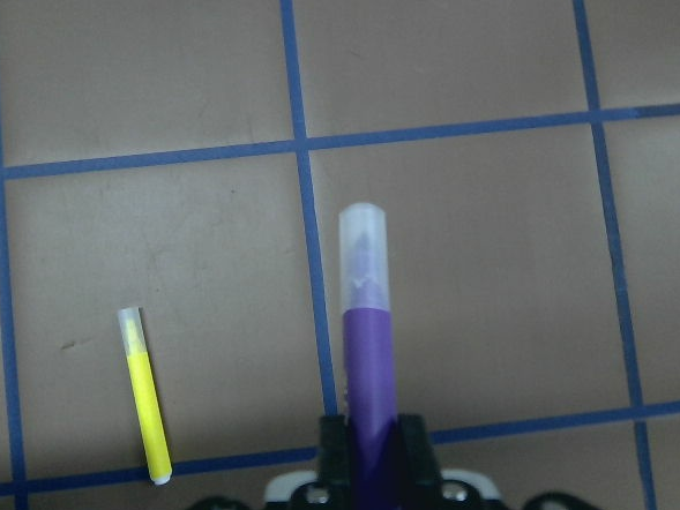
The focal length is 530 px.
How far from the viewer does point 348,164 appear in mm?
430

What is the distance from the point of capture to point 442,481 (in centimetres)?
12.0

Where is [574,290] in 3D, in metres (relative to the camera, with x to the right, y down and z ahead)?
(0.192, 0.029, 0.439)

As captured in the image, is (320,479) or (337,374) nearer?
(320,479)

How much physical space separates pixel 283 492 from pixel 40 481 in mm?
385

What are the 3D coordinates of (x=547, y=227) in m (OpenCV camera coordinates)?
(0.171, -0.022, 0.439)

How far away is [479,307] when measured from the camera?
43.5cm

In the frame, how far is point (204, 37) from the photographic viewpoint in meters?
0.425

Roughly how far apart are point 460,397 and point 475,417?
0.020m

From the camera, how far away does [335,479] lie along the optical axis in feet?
0.396

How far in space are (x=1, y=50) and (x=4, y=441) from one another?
1.005 ft

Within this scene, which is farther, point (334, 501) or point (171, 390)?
point (171, 390)

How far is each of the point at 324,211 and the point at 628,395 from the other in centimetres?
29.1

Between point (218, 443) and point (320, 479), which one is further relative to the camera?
point (218, 443)

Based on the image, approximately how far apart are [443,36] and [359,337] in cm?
34.8

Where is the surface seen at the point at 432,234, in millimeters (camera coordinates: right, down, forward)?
(75, -16, 433)

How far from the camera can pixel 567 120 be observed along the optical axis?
442 mm

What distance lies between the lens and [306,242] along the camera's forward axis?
0.427m

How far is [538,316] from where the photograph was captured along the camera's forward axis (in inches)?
17.22

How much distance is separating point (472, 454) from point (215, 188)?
29.7 cm

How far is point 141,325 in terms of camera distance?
16.46 inches
